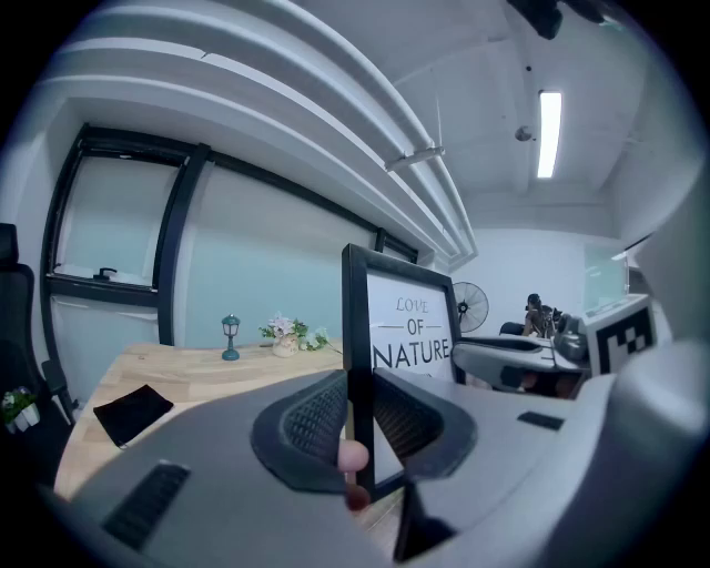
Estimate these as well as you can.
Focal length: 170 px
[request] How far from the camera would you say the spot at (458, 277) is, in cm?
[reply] 280.0 cm.
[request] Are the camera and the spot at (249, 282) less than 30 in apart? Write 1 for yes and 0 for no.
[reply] 0
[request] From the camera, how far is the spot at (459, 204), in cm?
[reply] 131.3 cm.
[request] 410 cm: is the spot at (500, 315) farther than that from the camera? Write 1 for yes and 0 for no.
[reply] 0
